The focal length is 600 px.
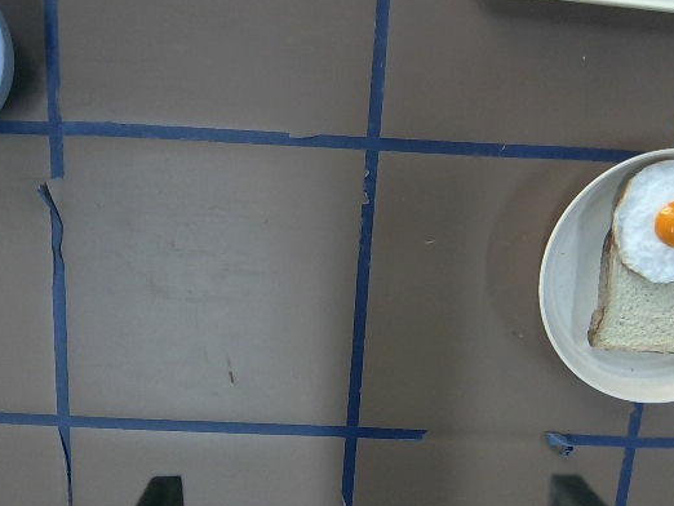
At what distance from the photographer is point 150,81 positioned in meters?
0.452

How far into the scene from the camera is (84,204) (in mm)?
464

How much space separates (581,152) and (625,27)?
9.6 cm

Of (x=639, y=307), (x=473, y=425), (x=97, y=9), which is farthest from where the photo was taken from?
(x=473, y=425)

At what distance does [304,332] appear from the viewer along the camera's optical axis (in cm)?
49.0

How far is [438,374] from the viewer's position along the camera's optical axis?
0.502 metres

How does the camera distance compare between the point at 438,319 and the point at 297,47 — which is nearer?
the point at 297,47

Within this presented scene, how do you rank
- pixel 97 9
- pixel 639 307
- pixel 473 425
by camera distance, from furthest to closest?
pixel 473 425, pixel 639 307, pixel 97 9

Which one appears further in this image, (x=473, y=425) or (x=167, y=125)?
(x=473, y=425)

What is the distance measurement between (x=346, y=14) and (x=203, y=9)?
0.106 m

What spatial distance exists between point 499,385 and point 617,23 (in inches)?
11.69

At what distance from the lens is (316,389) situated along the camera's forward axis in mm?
499

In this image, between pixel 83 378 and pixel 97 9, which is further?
pixel 83 378

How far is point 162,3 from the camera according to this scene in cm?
44.3

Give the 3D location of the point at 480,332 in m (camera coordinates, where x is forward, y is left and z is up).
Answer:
(0.497, -0.119, -0.066)

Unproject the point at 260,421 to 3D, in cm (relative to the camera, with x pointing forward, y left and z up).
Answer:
(50.1, 6.5, -14.3)

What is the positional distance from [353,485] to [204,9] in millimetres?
406

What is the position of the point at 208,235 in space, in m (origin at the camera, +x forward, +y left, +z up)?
(0.473, 0.102, 0.014)

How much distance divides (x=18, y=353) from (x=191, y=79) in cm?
26.4

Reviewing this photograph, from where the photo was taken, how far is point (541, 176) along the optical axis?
0.478 metres

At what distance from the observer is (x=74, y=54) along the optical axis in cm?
44.6

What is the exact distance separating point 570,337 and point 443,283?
0.365 ft

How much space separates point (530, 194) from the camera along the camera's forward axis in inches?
18.88
